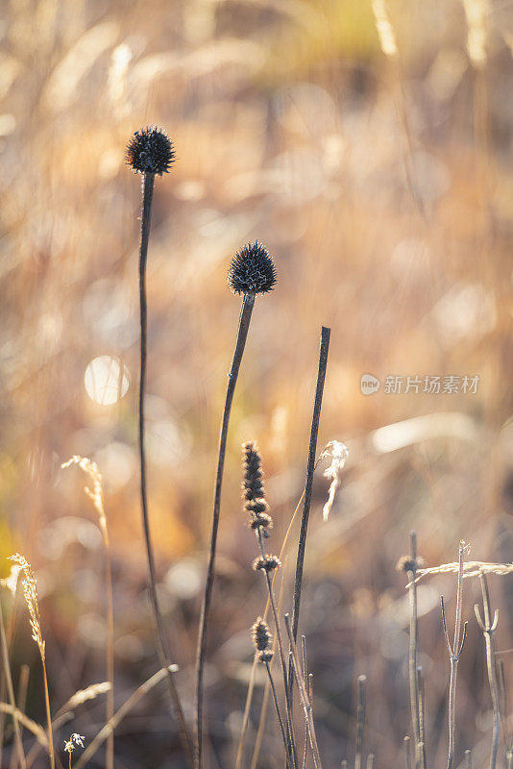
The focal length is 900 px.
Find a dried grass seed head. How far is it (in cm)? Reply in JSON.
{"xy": [31, 600], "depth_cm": 44.0}
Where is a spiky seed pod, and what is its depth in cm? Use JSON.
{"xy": [252, 270], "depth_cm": 40.8}
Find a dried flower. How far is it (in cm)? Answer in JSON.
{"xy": [255, 488], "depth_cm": 41.1}
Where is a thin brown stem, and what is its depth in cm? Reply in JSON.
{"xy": [308, 484], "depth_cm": 41.1}
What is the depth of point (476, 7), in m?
0.65
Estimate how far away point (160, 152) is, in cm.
43.6
